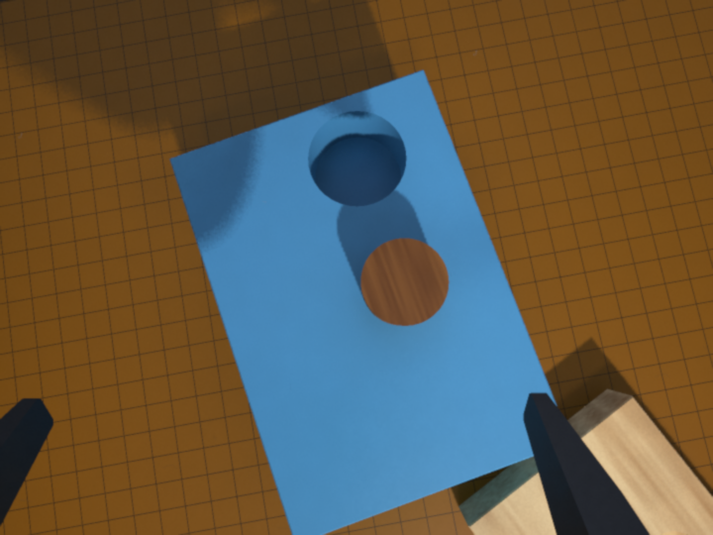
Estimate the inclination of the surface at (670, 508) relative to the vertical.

~90 degrees

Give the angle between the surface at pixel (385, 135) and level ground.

~90 degrees

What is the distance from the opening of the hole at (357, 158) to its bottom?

~2.4 centimeters

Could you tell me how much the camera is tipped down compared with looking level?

~84 degrees

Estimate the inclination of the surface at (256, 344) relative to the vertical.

~90 degrees

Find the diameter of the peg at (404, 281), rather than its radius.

~2.7 centimeters

